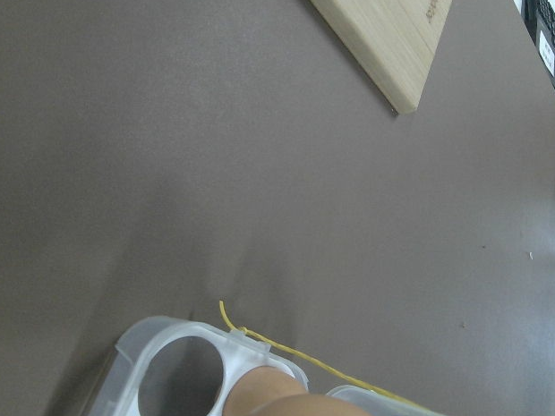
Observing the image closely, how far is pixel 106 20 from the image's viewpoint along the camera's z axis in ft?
0.654

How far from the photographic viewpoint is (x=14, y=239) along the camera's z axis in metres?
0.170

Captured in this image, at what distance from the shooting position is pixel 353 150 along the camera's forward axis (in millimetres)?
318

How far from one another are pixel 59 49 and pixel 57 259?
0.093 metres

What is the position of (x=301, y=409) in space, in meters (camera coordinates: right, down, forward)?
(0.009, 0.074, 0.153)

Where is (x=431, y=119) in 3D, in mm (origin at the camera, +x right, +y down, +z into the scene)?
(146, -84, 396)

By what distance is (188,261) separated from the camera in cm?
22.1

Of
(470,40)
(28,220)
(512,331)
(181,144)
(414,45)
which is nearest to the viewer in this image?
(28,220)

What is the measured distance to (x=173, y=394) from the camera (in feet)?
0.681

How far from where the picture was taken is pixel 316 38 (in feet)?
0.972

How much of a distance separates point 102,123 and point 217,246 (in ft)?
0.286

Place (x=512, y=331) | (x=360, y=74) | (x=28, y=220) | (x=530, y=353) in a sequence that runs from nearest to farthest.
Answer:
1. (x=28, y=220)
2. (x=360, y=74)
3. (x=512, y=331)
4. (x=530, y=353)

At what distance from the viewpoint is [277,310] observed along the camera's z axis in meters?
0.260

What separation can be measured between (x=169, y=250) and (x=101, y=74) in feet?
0.299

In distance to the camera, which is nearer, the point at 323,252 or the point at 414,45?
the point at 323,252

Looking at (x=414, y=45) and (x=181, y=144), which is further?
(x=414, y=45)

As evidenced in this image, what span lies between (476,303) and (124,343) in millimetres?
380

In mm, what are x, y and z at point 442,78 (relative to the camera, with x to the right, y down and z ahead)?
(165, -129, 416)

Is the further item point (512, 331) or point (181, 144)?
point (512, 331)

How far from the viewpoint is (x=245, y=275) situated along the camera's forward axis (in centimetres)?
24.5

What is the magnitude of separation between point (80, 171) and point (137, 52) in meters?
0.068

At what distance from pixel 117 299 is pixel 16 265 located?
45 millimetres

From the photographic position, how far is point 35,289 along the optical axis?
0.174 metres
